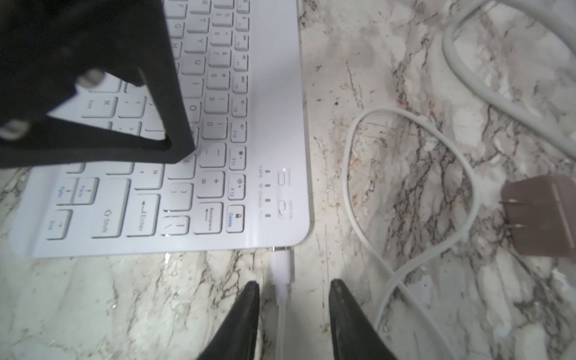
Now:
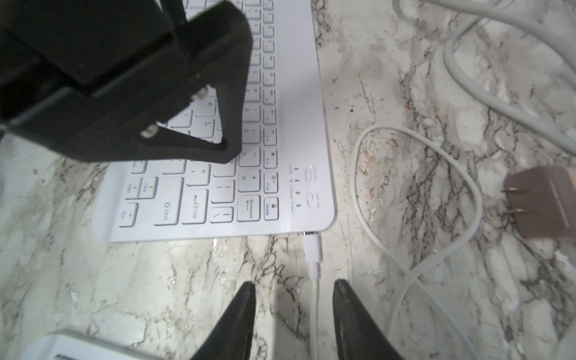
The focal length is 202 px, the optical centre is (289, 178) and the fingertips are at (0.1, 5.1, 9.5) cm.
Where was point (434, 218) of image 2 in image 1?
[423, 231]
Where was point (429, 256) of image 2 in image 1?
[415, 275]
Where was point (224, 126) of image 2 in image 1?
[163, 120]
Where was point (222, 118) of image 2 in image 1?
[159, 111]
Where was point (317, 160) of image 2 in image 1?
[292, 161]
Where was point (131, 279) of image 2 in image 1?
[61, 303]
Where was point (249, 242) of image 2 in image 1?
[209, 258]
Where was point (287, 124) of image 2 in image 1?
[258, 117]
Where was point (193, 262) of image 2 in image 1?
[139, 282]
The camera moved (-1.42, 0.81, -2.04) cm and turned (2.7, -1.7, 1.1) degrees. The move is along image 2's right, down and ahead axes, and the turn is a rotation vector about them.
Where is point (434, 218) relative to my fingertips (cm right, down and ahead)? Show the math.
In image 1: (423, 231)
Lens distortion: small
Corrected for the turn = (423, 231) rotated by (-2.7, 1.7, -1.1) degrees = (435, 240)
Disparity in y = 240 - 218 = 22 px
Pixels from centre = 240 - 178 = 62 px
Depth = (focal length × move down - pixels from centre × move ahead) / disparity = (202 × 0.81 - 62 × (-2.04)) / 22 = (163.62 - (-126.48)) / 22 = 290.1 / 22 = 13.2 cm
Right of the camera = (x - centre x) × depth / focal length = (434 - 289) × 13.2 / 202 = 9.5 cm
Down from the camera = (y - centre y) × depth / focal length = (218 - 178) × 13.2 / 202 = 2.6 cm
From the fingertips = (right, down, depth) - fingertips = (9.5, 2.6, 13.2) - (0.1, 5.1, 9.5) = (9.4, -2.5, 3.7) cm
Between the fingers? no
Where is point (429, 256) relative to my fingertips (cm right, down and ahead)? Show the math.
In image 1: (415, 275)
Lens distortion: small
Corrected for the turn = (415, 275) rotated by (-2.7, 1.7, -1.1) degrees = (429, 286)
Disparity in y = 286 - 256 = 30 px
Pixels from centre = 286 - 178 = 108 px
Depth = (focal length × move down - pixels from centre × move ahead) / disparity = (202 × 0.81 - 108 × (-2.04)) / 30 = (163.62 - (-220.32)) / 30 = 383.94 / 30 = 12.8 cm
Right of the camera ≈ 8.9 cm
Down from the camera ≈ 4.6 cm
From the fingertips = (right, down, depth) - fingertips = (8.9, 4.6, 12.8) - (0.1, 5.1, 9.5) = (8.8, -0.5, 3.3) cm
Between the fingers? no
